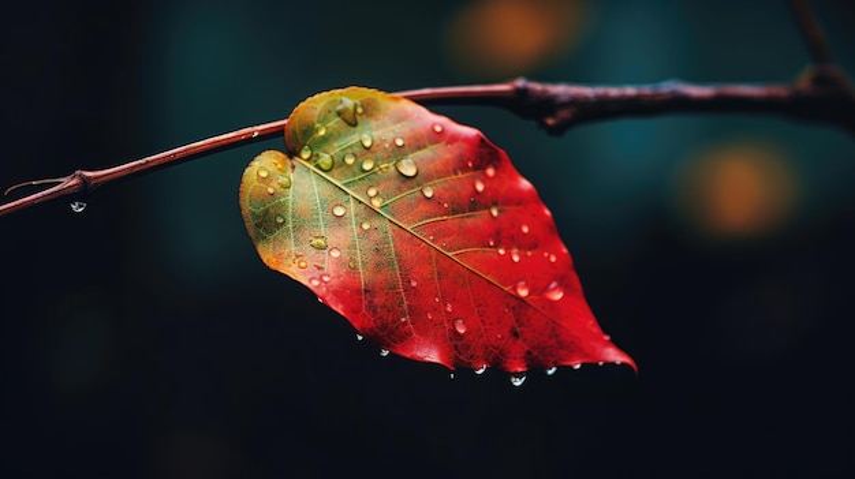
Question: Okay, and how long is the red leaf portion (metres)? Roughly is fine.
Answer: 0.07

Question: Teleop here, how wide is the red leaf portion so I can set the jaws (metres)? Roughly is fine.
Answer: 0.04

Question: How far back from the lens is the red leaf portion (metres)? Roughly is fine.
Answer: 0.12

